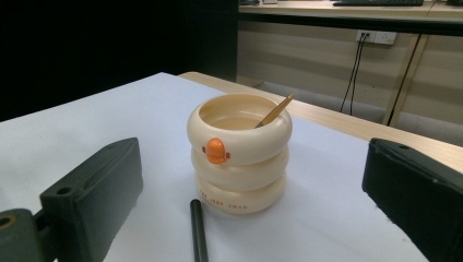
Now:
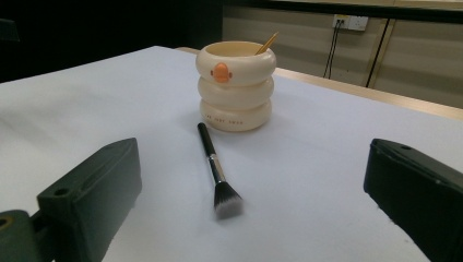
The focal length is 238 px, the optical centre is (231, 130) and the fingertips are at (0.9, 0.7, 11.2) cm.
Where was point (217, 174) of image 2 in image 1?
out of view
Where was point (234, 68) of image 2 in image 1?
[233, 146]
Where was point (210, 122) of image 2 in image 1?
[206, 200]
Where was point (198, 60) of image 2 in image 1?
[189, 126]
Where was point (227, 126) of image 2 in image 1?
[227, 209]
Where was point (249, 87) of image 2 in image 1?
[254, 166]
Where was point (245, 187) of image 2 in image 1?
out of view
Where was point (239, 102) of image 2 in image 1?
[241, 183]
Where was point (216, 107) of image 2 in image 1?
[213, 185]
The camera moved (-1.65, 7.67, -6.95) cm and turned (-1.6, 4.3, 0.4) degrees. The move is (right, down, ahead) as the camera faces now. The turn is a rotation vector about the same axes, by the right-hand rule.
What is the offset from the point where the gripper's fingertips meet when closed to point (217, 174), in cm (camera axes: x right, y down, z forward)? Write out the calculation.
Match in image 1: out of view, so can't triangulate
Depth by eye: about 23.5 cm
Right of the camera = (x - centre x) * depth / focal length = (217 - 231) * 23.5 / 238 = -1.4 cm
Down from the camera = (y - centre y) * depth / focal length = (174 - 130) * 23.5 / 238 = 4.3 cm
Offset = (right, down, depth) - fingertips = (-1.4, 4.3, 23.5) - (0.9, 0.7, 11.2) = (-2.3, 3.6, 12.3) cm
Would the fingertips close on that exact spot? no
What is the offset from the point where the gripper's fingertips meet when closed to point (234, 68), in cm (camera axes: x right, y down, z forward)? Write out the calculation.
Match in image 1: (233, 146)
Lens distortion: small
With the camera's turn undone = (233, 146) rotated by (1.6, -4.3, -0.4) degrees = (215, 139)
Parallax in y = 139 - 68 = 71 px
Pixels from centre = 139 - 130 = 9 px
Depth = (focal length * move down - pixels from centre * move ahead) / parallax = (238 * 7.67 - 9 * (-6.95)) / 71 = (1825.46 - (-62.55)) / 71 = 1888.01 / 71 = 26.6 cm
Right of the camera = (x - centre x) * depth / focal length = (234 - 231) * 26.6 / 238 = 0.3 cm
Down from the camera = (y - centre y) * depth / focal length = (68 - 130) * 26.6 / 238 = -6.9 cm
Offset = (right, down, depth) - fingertips = (0.3, -6.9, 26.6) - (0.9, 0.7, 11.2) = (-0.6, -7.6, 15.4) cm
Would the fingertips close on that exact spot? no
